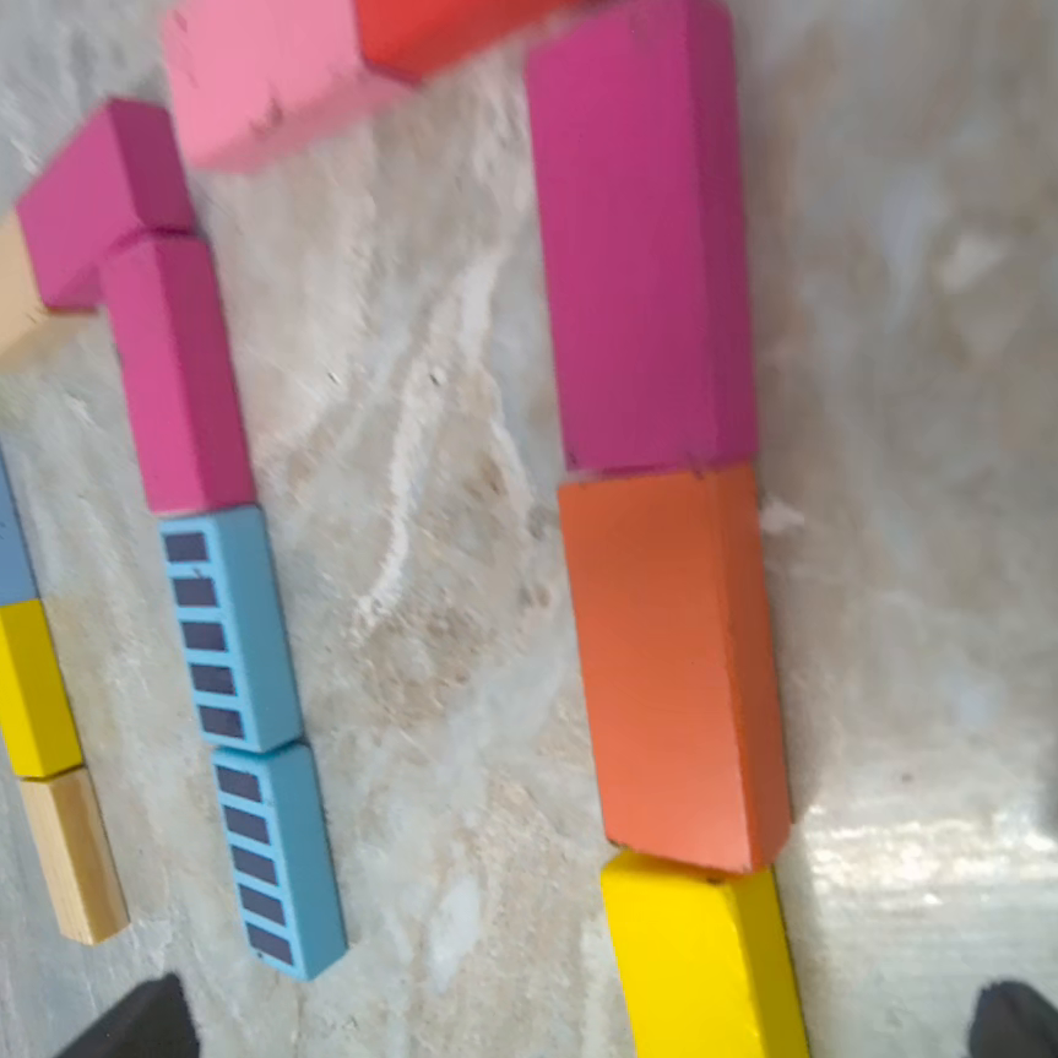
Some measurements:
The true width of the orange block at <660, 536> is 3 cm.
Between the magenta block at <169, 326> and the pink block at <627, 86>, the one closer to the camera is the pink block.
Tip to tip, the orange block at <660, 536> measures about 6 cm.
Measured from the camera, the orange block at <660, 536> is 13 cm away.
Going straight from the magenta block at <169, 326> to the pink block at <627, 86> covers 13 cm.
